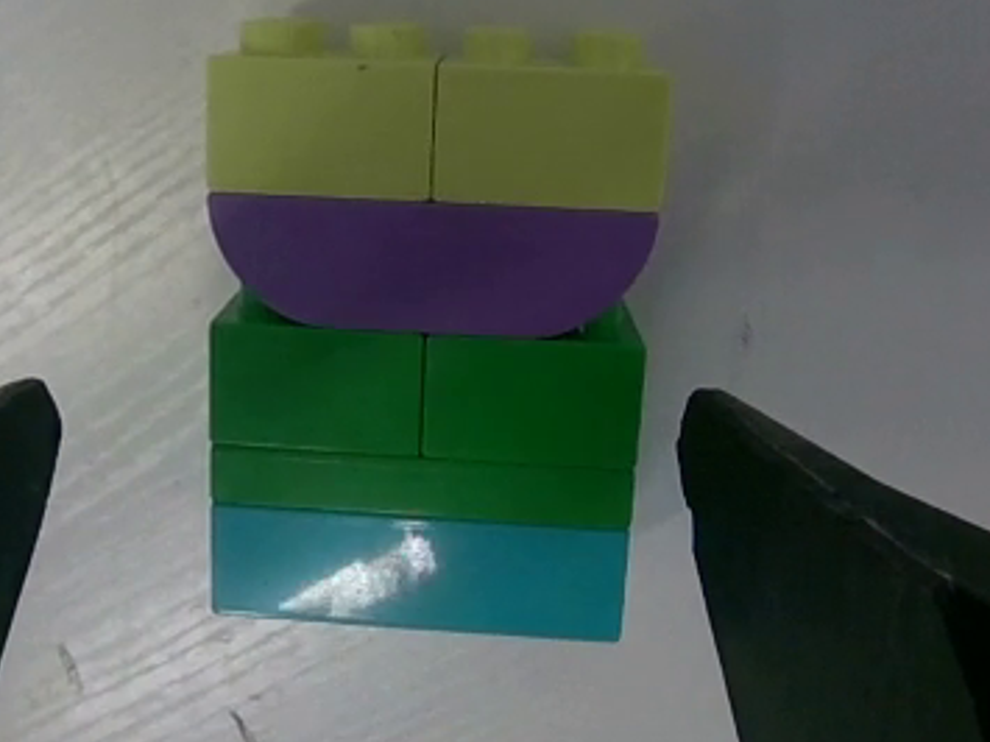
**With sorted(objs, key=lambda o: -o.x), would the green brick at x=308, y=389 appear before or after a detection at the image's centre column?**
after

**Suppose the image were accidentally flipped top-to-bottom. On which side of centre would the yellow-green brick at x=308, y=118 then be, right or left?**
left

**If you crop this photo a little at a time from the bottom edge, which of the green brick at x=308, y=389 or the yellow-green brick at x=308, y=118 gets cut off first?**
the green brick

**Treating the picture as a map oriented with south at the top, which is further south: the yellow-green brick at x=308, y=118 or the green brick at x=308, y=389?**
the yellow-green brick

